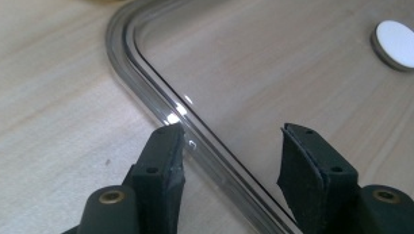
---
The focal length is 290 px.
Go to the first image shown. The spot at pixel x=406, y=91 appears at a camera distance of 17.6 centimetres.
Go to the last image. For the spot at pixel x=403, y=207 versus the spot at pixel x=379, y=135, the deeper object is the spot at pixel x=379, y=135.
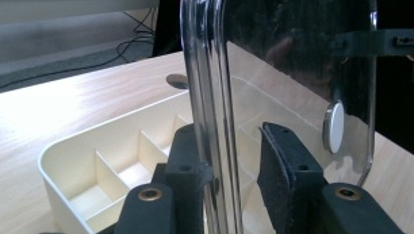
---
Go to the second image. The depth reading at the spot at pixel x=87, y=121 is 39.1 centimetres.
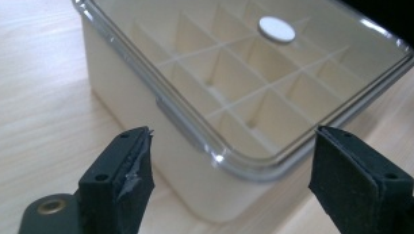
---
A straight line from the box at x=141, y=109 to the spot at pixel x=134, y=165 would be 12.5 centimetres long.
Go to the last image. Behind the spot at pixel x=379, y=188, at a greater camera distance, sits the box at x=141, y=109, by 13.6 centimetres.
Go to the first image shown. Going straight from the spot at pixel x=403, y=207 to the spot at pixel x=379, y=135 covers 10.4 centimetres.
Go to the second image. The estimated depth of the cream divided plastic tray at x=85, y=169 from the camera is 29.3 centimetres.
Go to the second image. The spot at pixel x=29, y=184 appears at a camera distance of 29.8 centimetres.
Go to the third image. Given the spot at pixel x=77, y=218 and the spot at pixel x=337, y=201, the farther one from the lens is the spot at pixel x=337, y=201.
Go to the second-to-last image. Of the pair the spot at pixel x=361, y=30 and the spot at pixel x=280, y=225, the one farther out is the spot at pixel x=361, y=30.
